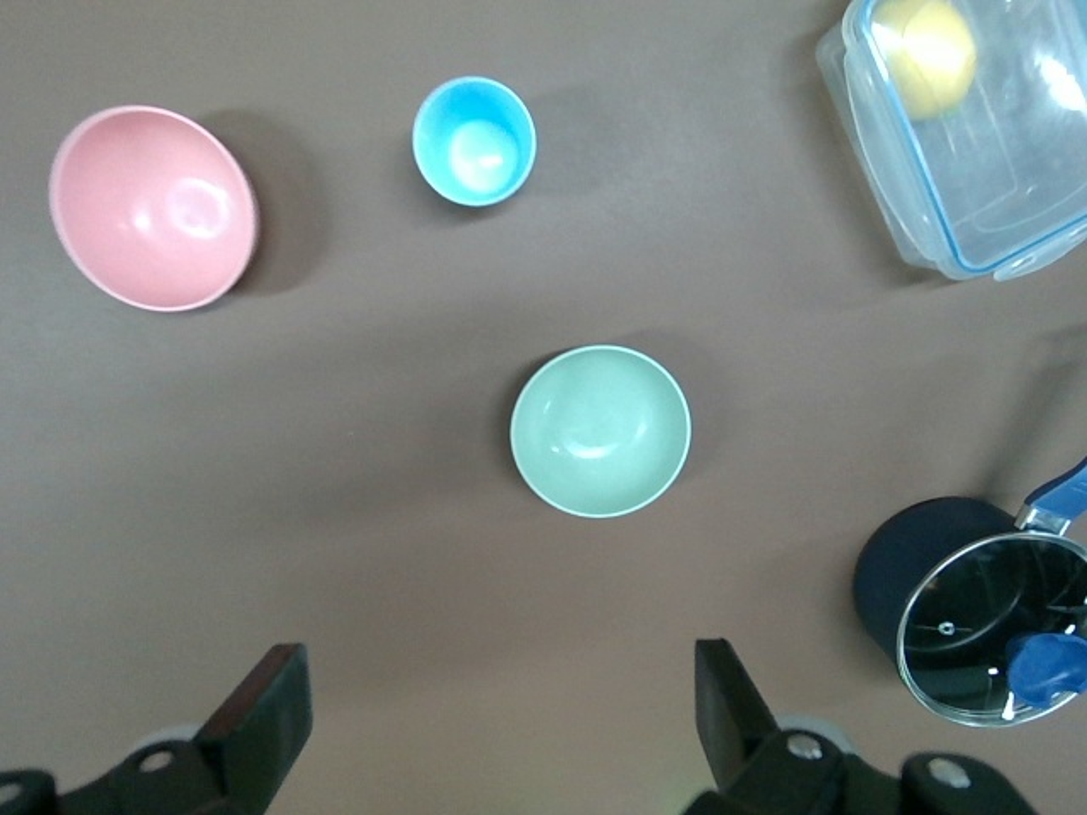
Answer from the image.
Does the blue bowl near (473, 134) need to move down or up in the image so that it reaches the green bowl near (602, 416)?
down
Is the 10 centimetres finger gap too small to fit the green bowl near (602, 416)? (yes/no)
yes
